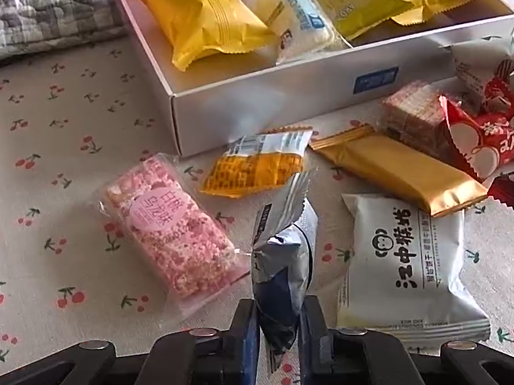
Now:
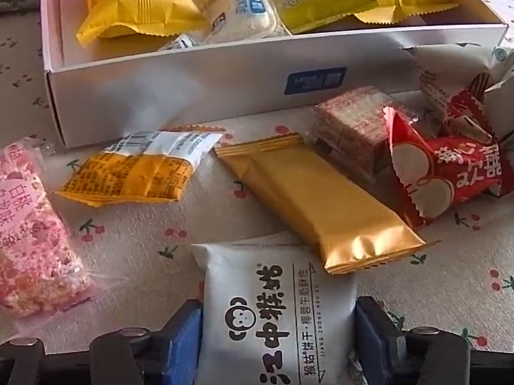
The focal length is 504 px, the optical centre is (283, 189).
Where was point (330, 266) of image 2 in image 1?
[434, 213]
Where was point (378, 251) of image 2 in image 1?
[461, 199]
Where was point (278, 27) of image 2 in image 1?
[336, 37]
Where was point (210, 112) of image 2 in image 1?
[296, 114]
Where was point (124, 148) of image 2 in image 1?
[241, 151]
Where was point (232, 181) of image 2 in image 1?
[329, 167]
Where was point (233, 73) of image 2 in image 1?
[314, 82]
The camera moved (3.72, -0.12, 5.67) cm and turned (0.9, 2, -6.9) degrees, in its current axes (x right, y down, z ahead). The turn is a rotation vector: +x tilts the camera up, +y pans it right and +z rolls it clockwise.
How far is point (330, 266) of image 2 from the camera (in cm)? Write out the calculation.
Match in image 1: (434, 213)
Lens distortion: small
Without the rotation = (434, 213) rotated by (-0.9, -2, 6.9) degrees = (411, 237)
Shift in x = 411 − 330 = 81 px
Pixels from centre = 411 − 283 = 128 px
Depth = (focal length × move right − pixels from centre × move ahead) / shift = (504 × 3.72 − 128 × 5.67) / 81 = (1874.88 − 725.76) / 81 = 1149.12 / 81 = 14.2 cm
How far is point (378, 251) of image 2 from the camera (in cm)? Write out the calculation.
Match in image 1: (461, 199)
Lens distortion: too large to triangulate
Estimated depth ≈ 15.6 cm
